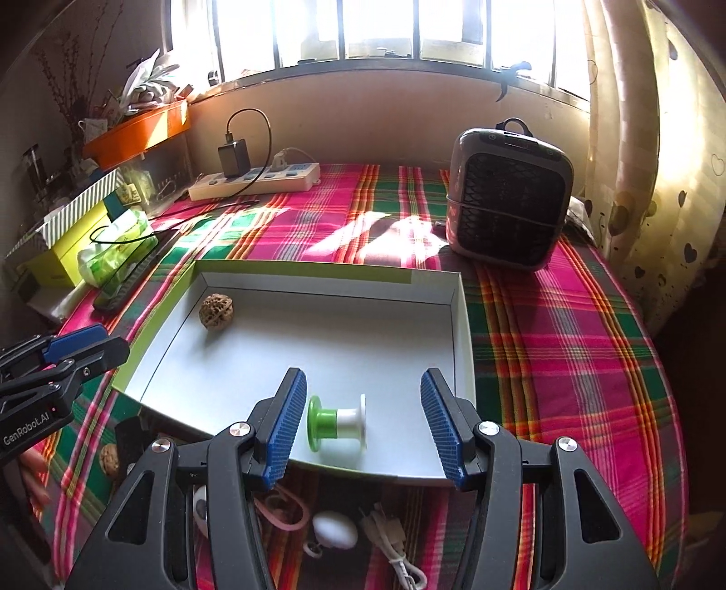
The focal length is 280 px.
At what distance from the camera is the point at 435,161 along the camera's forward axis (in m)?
0.487

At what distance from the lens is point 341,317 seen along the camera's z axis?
222 mm

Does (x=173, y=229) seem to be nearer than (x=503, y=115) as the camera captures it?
Yes

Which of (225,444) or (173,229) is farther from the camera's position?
(173,229)

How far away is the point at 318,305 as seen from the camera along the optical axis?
232 millimetres

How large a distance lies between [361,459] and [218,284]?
0.208m

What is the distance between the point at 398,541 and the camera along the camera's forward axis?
10.4 cm

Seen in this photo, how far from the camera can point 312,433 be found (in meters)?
0.133

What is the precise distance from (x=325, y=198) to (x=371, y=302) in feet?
0.750

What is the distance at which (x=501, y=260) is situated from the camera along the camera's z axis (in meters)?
0.247

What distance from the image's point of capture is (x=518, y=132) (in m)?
0.401

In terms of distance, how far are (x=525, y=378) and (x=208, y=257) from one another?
0.344 m

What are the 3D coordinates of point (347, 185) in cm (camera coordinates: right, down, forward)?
(-2.2, -19.0, 42.0)

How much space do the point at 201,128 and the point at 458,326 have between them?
685 mm

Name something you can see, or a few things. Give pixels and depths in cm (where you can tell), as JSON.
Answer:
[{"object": "green-and-white spool", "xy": [338, 422], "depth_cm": 13.6}, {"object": "walnut", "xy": [217, 311], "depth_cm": 20.5}, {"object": "shallow white box lid", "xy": [282, 363]}, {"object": "small heater", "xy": [506, 200], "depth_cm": 20.8}]

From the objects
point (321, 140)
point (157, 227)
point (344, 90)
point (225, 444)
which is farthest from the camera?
point (321, 140)

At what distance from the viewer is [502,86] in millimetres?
348

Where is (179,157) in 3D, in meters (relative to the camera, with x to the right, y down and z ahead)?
(-0.423, -0.343, 0.485)
